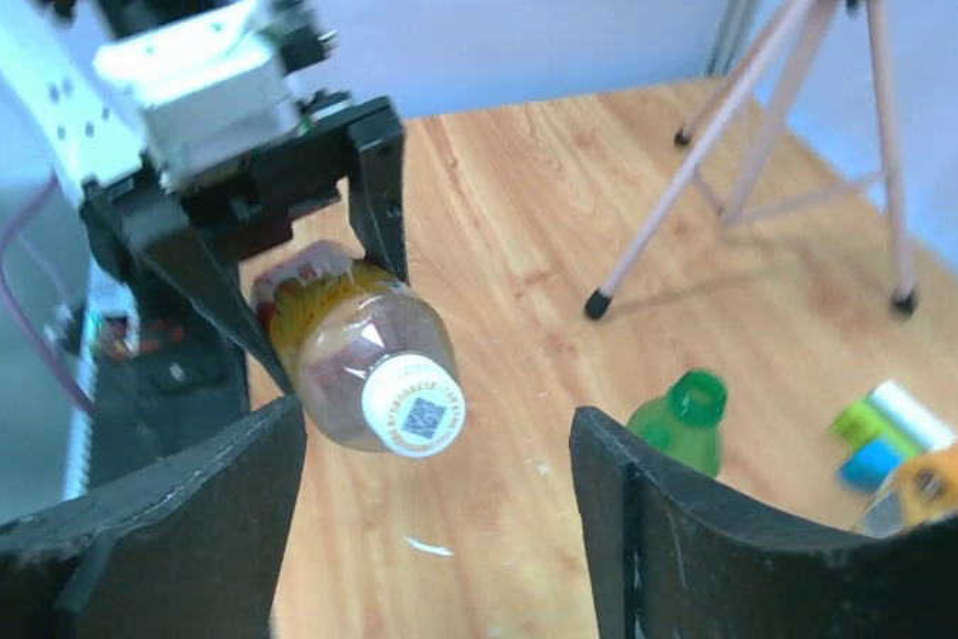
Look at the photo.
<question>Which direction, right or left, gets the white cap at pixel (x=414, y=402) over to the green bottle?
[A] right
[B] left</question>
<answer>A</answer>
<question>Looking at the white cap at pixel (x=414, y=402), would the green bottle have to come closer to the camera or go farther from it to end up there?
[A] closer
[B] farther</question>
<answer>A</answer>
